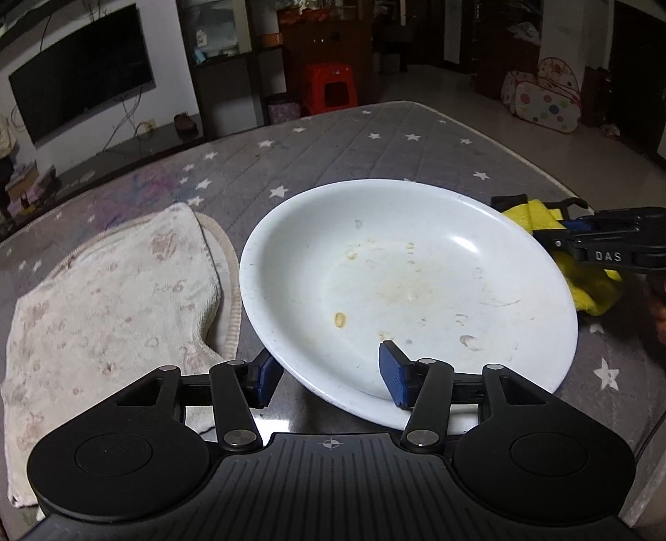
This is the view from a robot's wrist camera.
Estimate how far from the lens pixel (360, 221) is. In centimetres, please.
25.0 cm.

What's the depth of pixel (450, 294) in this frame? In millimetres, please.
207 mm.

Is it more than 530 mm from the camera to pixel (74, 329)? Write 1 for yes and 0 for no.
0

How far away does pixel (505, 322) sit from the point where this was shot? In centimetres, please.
18.1 cm.

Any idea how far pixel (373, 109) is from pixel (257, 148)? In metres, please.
0.251 m.

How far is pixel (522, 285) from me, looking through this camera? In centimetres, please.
19.0 cm.

